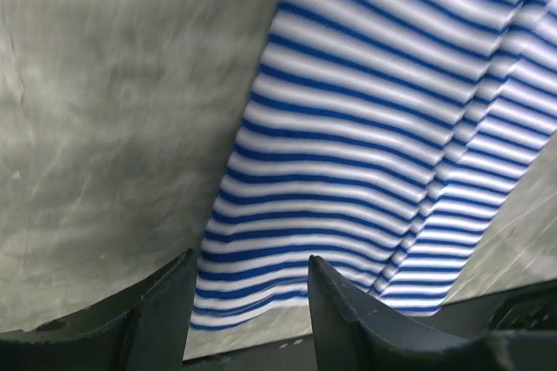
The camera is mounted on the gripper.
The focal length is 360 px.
* **side shift to align with the striped cloth @ (400, 110):** 6 centimeters to the right
* **fingertips to the striped cloth @ (400, 110) along approach axis:** 5 centimeters
